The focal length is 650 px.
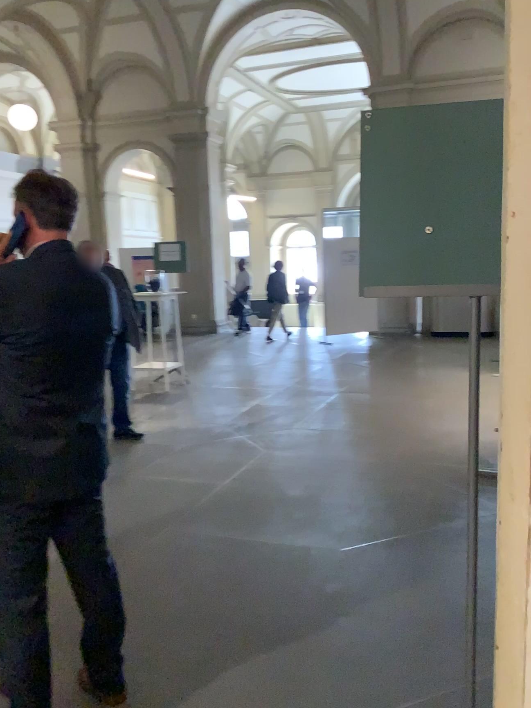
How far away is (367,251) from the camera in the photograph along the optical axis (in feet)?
4.62

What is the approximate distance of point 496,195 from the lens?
4.40 ft

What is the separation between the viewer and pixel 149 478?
4590 millimetres

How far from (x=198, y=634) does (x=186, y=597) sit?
30 centimetres

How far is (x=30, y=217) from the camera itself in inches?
75.7

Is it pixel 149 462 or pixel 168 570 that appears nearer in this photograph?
pixel 168 570

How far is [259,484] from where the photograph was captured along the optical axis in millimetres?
4441

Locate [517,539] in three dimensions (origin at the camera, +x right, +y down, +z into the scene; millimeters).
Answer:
(270, 199, 696)

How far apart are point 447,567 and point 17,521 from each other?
2.11 meters

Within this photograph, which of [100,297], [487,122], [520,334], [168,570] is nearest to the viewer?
[520,334]

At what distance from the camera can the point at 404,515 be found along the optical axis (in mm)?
3793

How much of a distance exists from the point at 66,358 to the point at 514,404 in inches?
58.0

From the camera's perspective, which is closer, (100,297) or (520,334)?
(520,334)

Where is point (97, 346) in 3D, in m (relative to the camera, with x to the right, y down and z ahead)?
(-0.50, -0.02, 1.95)

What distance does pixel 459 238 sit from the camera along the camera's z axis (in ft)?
4.51

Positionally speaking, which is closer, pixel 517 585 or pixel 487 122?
pixel 517 585

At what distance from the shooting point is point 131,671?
2.44 metres

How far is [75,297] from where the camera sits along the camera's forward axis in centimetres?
190

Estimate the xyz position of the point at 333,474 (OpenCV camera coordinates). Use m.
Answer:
(0.48, 0.85, 4.56)

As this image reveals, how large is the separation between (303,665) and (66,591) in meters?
1.18

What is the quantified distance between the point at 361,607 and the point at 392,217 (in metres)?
2.00

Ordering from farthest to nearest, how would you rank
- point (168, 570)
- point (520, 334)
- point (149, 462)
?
point (149, 462) > point (168, 570) > point (520, 334)

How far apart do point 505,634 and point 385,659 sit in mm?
1935
